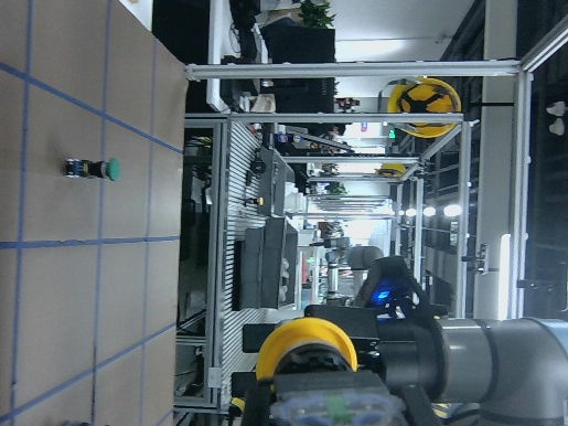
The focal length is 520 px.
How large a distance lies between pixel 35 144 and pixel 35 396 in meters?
0.374

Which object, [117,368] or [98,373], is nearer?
[98,373]

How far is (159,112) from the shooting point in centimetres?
124.4

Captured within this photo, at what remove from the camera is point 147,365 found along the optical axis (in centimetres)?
119.5

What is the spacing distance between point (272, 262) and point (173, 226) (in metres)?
0.844

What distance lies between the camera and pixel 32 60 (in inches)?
30.22

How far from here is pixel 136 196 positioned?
3.669ft

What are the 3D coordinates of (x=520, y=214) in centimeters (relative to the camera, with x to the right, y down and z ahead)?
(59.6, 0.4, 128.6)

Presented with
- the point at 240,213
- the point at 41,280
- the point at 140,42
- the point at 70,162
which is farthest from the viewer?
the point at 240,213

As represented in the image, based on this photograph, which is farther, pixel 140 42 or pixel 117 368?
pixel 140 42

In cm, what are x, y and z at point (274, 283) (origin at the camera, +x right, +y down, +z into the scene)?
(-4.1, 28.9, 212.3)

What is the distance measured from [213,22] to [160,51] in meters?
0.806

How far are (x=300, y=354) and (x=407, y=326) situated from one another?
0.277 metres

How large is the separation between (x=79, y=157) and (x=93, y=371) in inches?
15.20

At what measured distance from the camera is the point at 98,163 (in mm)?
841

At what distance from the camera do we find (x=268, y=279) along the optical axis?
2126 millimetres

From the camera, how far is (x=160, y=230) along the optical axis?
4.127 ft

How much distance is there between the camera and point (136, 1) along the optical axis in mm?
1207

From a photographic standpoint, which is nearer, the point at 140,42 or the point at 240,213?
the point at 140,42

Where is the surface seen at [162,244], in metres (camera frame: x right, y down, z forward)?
(-0.298, 0.078, 1.279)

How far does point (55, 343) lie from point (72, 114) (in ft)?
1.234

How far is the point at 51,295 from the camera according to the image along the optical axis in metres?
0.814

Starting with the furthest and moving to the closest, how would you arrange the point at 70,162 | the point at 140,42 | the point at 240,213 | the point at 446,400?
the point at 240,213
the point at 140,42
the point at 70,162
the point at 446,400
